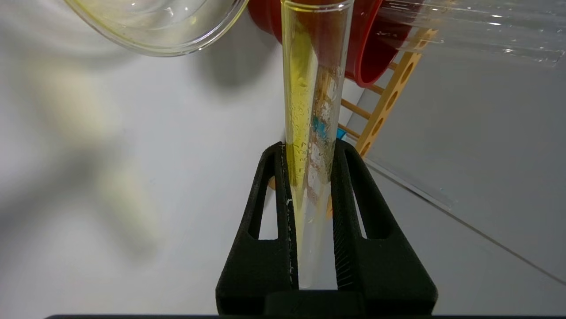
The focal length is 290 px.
Which is the more distant of the spot at column 449, row 187 and the spot at column 18, row 282? -> The spot at column 449, row 187 is the farther one.
depth from camera for the spot at column 498, row 161
In cm, please. -> 42.1 centimeters, roughly.
Report the depth value at the spot at column 350, row 274. In cm, please. -> It's about 8.6 centimeters away.
